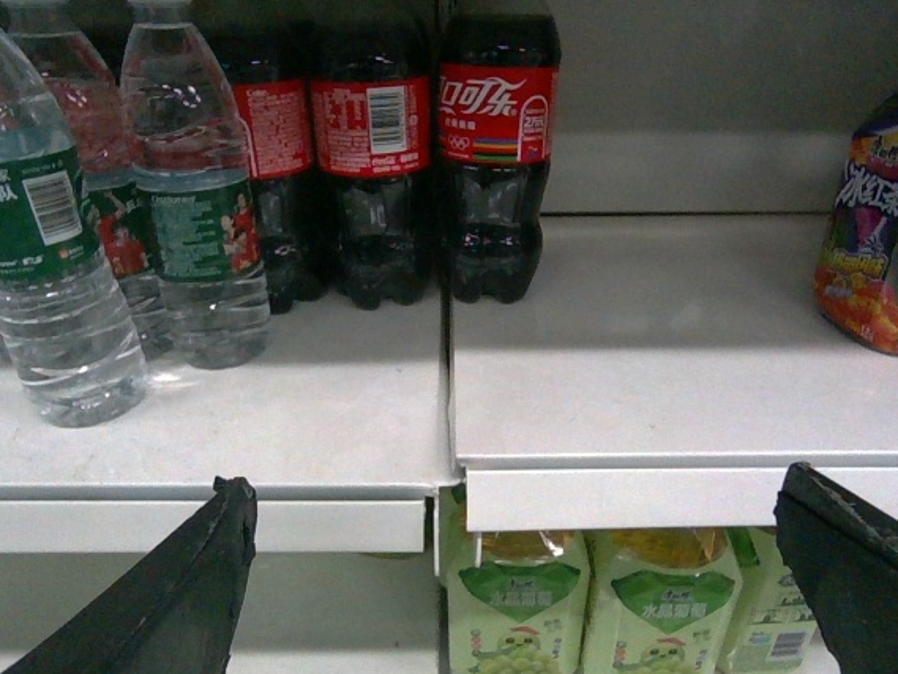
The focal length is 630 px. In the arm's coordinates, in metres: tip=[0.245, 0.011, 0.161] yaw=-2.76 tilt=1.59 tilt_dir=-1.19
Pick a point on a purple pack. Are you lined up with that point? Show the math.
Purple pack: at (892, 226)
Going straight down, the gripper lands: below the picture
Gap right in the picture: about 0.246 m
Gap up in the picture: about 0.287 m
Picture right, in the arm's axes = (cos(yaw), sin(yaw)) = (cos(-2.76), sin(-2.76)) = (-0.928, -0.372)
Picture up, in the arm's axes = (-sin(yaw), cos(yaw)) = (0.372, -0.928)
Move = gap right * picture right + gap up * picture up = 0.246 * (-0.928, -0.372) + 0.287 * (0.372, -0.928) = (-0.122, -0.358) m
Goal = tip + move = (0.245, 0.011) + (-0.122, -0.358) = (0.123, -0.347) m
Distance to move = sqrt((-0.122)^2 + (-0.358)^2) = 0.378 m
Lined up (within 0.02 m)? 0.378 >= 0.02, so no
